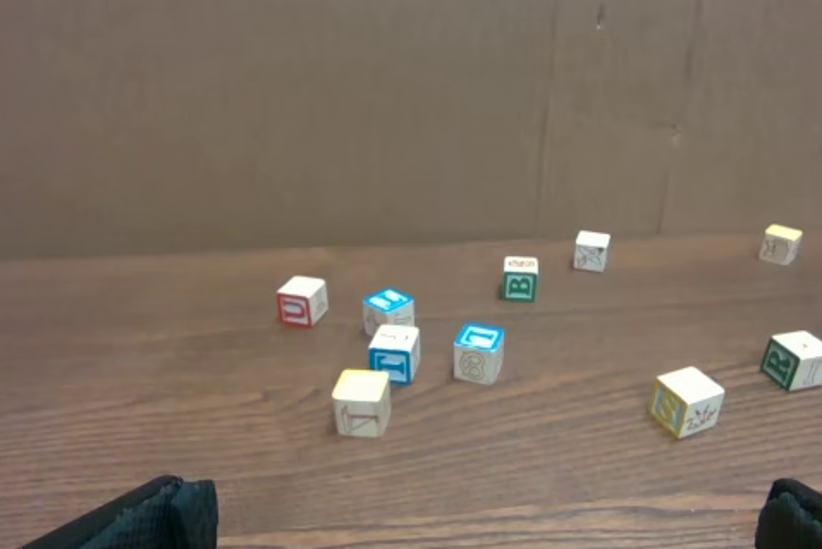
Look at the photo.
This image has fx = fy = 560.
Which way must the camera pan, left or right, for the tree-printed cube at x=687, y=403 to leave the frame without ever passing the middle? left
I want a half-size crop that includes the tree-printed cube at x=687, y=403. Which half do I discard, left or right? left
